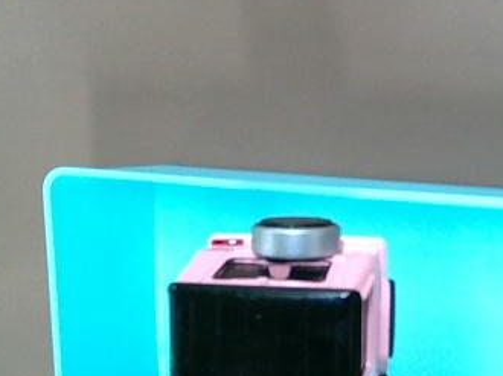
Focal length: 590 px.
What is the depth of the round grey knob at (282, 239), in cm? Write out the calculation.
Physical span ≈ 2.0 cm
Edges: (252, 239), (339, 239)
Span in pixels = 339 - 252 = 87 px
Distance = focal length · physical span / span in pixels = 590 · 2.0 / 87 = 13.6 cm
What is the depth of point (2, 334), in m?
0.472
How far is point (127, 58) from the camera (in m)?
0.401
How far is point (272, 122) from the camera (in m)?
0.380
